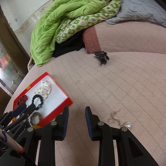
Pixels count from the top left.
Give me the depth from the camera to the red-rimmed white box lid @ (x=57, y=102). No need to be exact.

24 centimeters

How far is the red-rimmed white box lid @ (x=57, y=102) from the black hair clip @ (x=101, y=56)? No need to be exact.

25 centimeters

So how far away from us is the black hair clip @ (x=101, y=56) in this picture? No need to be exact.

32 centimeters

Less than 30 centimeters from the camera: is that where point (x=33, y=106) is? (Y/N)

Y

